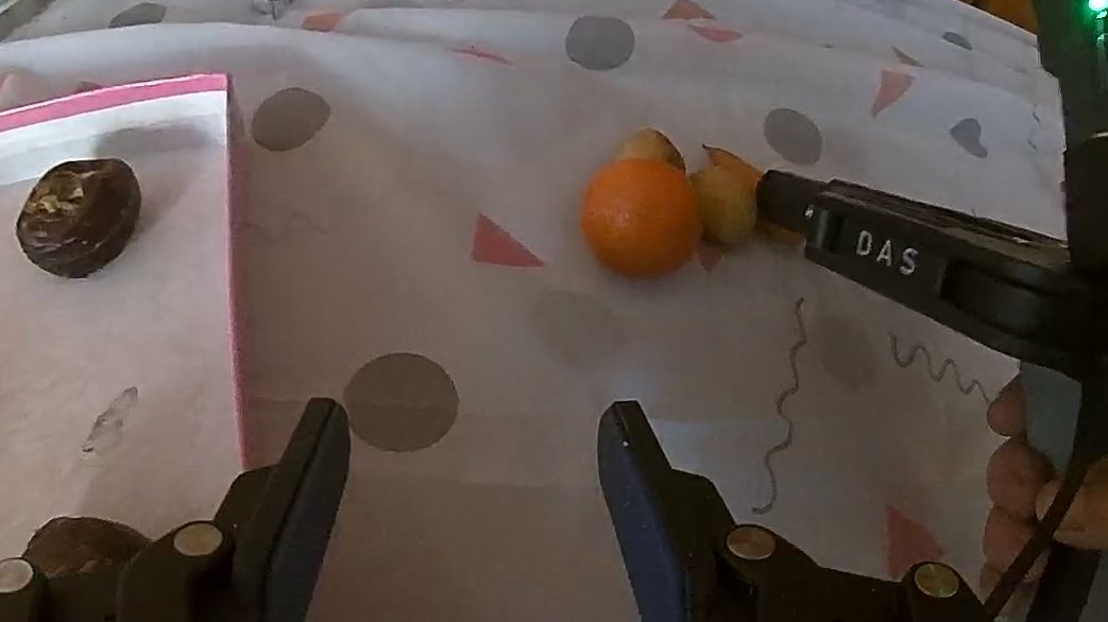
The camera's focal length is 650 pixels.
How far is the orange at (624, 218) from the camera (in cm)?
20.4
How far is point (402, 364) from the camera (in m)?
0.18
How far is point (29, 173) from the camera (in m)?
0.20
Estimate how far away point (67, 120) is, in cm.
20.0
